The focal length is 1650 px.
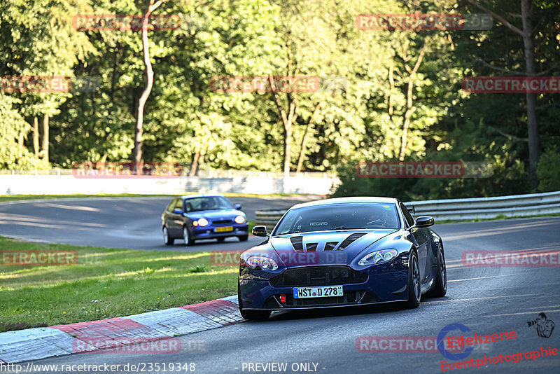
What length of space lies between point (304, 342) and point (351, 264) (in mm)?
2950

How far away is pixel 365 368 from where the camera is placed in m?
12.6

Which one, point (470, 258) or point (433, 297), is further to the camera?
point (470, 258)

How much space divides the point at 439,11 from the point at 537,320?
64.6 meters

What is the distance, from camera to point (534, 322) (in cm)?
1544

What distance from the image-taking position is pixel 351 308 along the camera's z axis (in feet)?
65.6

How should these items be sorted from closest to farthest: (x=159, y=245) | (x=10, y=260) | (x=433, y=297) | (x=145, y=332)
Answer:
(x=145, y=332)
(x=433, y=297)
(x=10, y=260)
(x=159, y=245)

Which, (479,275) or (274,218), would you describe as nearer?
(479,275)

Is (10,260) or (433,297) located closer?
(433,297)

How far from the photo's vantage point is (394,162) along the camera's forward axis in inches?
2832

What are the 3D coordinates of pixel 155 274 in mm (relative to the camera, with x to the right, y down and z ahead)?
(-2336, 1642, 30766)

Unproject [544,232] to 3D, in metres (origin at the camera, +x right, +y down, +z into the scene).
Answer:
(6.29, 1.09, 39.09)

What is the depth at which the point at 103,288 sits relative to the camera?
27.1 metres

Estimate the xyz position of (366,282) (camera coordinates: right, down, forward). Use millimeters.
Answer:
(944, 1043, 17969)

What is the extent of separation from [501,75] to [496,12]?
129 inches

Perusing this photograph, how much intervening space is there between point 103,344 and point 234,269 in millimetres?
14248

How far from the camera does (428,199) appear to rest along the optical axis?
221 feet

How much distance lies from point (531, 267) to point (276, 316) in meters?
7.83

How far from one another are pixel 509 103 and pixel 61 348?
58567mm

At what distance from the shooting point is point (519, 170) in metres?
66.1

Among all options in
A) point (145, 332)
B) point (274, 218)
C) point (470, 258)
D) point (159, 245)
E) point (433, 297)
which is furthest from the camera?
point (274, 218)

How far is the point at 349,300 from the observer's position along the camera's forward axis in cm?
1800

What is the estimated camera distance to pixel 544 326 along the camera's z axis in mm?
14891
